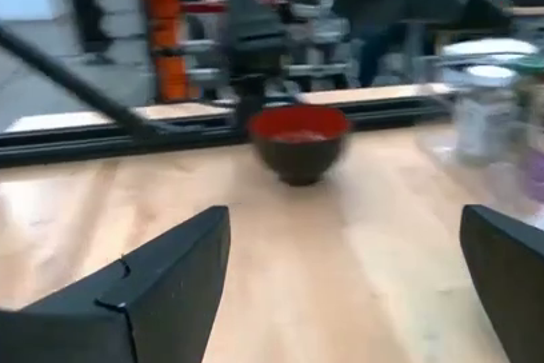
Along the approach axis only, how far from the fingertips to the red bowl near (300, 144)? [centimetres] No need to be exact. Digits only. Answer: 31
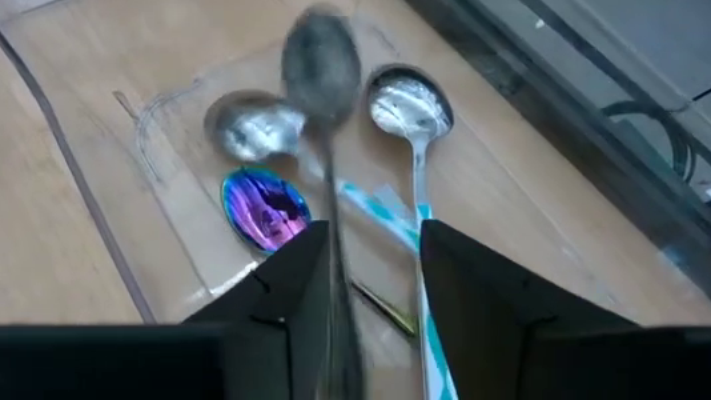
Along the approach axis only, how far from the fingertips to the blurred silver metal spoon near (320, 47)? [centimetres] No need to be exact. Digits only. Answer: 13
